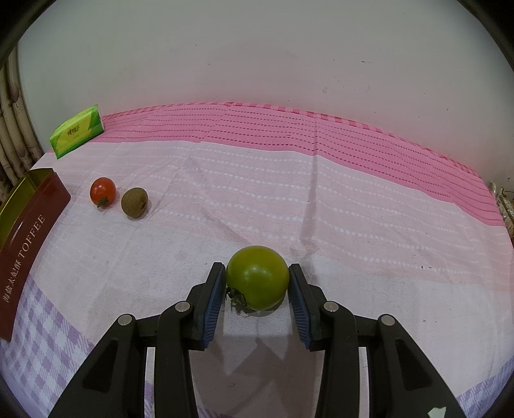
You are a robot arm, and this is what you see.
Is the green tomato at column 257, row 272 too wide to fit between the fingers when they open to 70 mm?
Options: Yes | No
No
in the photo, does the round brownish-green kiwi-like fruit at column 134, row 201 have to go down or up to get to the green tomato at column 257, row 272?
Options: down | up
down
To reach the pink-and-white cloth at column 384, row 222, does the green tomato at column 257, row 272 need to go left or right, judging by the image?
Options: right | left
right
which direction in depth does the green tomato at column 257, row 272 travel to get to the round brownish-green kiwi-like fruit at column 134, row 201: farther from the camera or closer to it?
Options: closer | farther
farther
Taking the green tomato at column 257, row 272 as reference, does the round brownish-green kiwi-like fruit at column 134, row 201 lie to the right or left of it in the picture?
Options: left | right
left
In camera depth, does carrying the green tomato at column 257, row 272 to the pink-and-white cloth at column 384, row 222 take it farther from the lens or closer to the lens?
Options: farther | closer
farther
